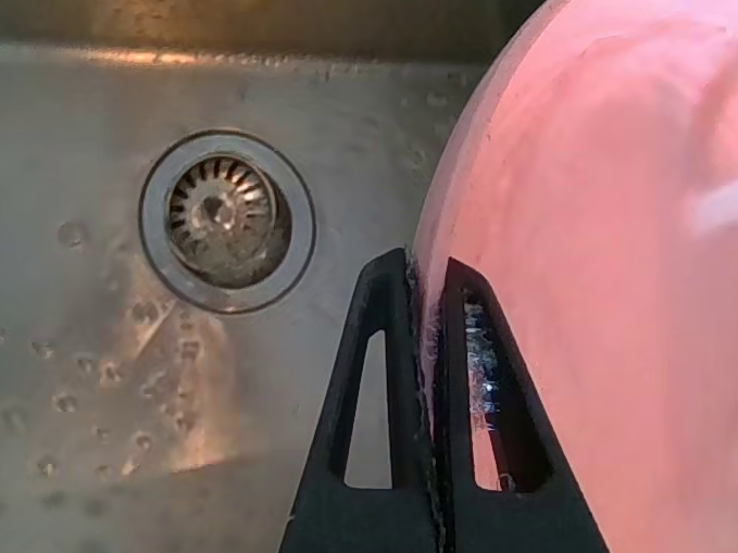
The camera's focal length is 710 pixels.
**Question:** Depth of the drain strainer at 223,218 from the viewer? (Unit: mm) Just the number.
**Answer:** 437

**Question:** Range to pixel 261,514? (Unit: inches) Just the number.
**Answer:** 17.0

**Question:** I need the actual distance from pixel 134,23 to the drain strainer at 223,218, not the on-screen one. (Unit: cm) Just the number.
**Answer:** 12.0

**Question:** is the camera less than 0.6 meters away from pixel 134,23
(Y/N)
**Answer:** Y

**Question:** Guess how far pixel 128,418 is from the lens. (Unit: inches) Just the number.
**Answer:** 15.6

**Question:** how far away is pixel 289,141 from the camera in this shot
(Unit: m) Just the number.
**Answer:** 0.461

